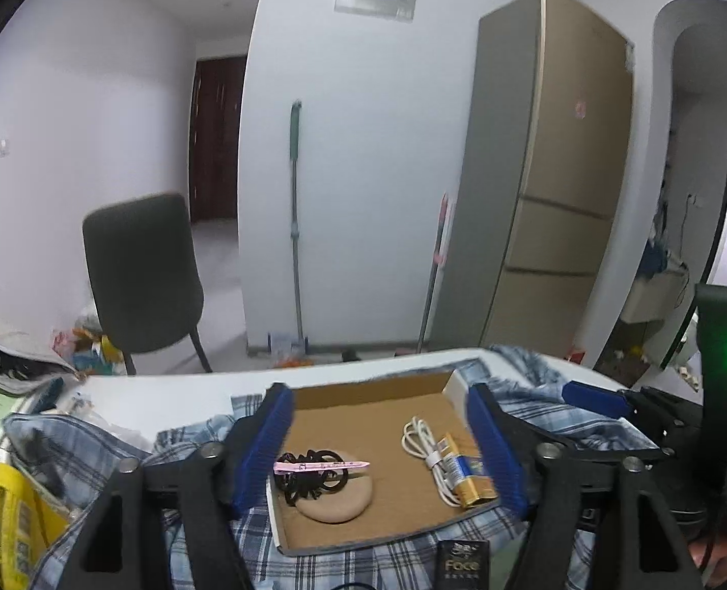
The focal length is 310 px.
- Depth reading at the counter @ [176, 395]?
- Measured from the camera, the counter @ [176, 395] is 0.355 metres away.
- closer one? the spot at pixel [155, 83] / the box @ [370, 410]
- Of the spot at pixel [155, 83] and the box @ [370, 410], the lower depth value goes to the box @ [370, 410].
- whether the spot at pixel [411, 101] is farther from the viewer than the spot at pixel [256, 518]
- yes
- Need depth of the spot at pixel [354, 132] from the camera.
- In camera coordinates, the spot at pixel [354, 132] has a depth of 1.148 metres.
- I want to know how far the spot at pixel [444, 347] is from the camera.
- Judging by eye, the spot at pixel [444, 347] is 1.494 metres from the camera.
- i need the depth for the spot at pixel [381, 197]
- The spot at pixel [381, 197] lies at roughly 1.295 metres from the camera.
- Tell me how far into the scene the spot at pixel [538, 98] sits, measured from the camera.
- The camera is separated from the spot at pixel [538, 98] by 0.705 metres.
